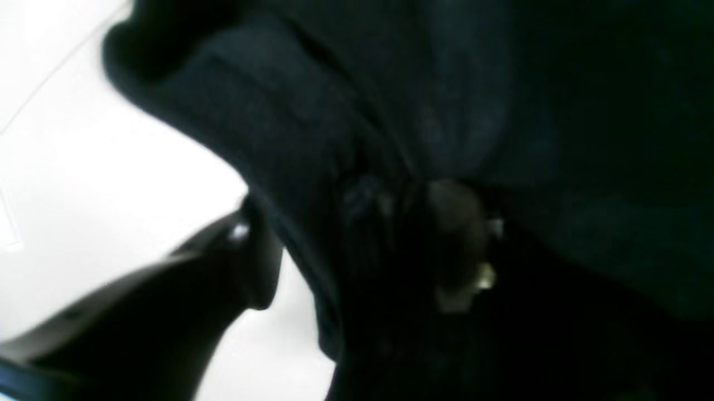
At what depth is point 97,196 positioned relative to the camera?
0.172m

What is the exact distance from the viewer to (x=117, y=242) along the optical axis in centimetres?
18.1

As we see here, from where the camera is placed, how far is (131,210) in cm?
16.6
